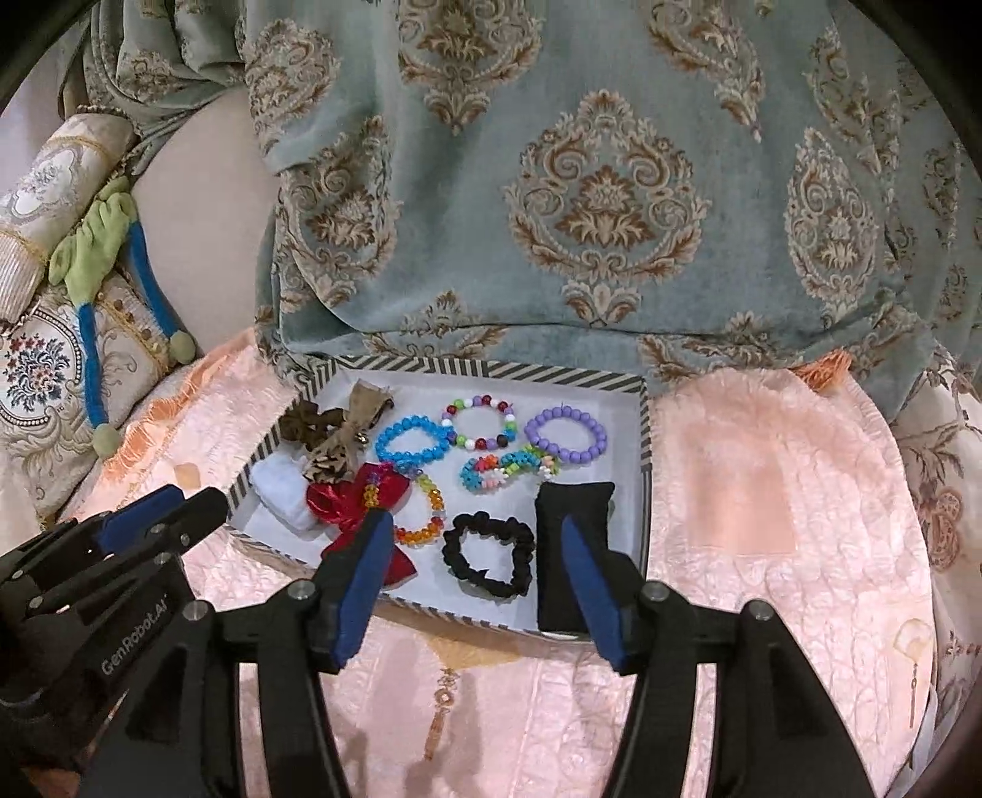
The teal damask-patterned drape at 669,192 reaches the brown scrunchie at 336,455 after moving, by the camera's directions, 30.6 cm left, 25.7 cm down and 0.5 cm back.
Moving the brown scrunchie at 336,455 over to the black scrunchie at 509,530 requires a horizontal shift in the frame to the right.
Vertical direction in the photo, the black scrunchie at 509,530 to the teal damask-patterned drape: up.
